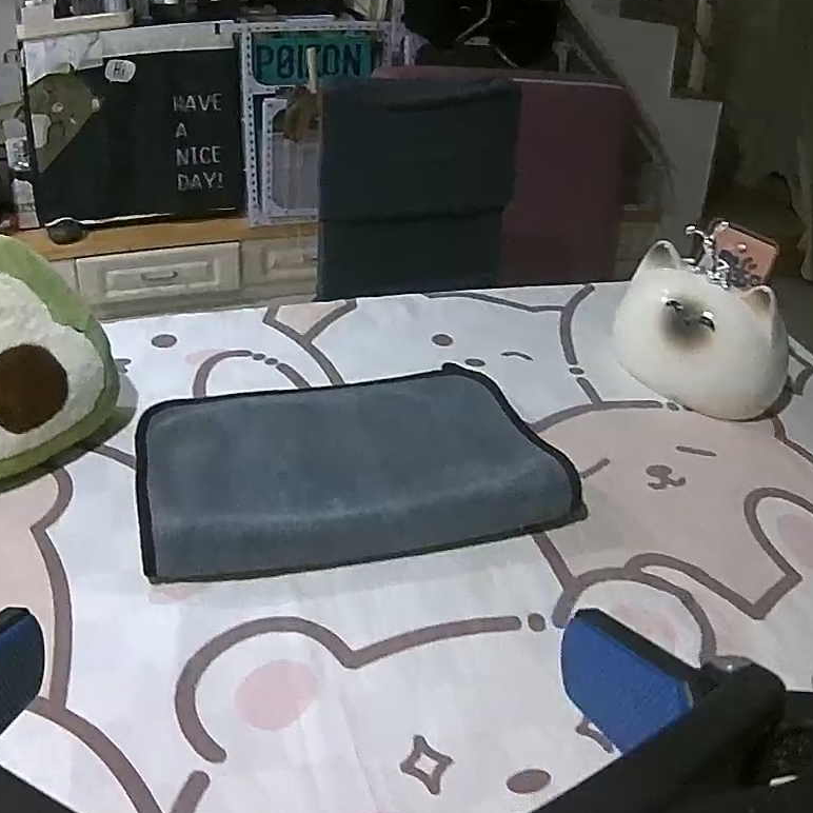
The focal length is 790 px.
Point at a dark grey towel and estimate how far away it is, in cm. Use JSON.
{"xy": [351, 471], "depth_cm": 56.0}
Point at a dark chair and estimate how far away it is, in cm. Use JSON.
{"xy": [414, 186], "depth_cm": 136.7}
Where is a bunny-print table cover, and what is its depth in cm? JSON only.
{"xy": [304, 676], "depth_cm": 43.2}
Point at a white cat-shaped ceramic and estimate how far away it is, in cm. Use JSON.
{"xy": [704, 350], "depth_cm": 60.9}
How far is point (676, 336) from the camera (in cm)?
62.7
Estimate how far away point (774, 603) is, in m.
0.461
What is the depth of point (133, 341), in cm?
72.9
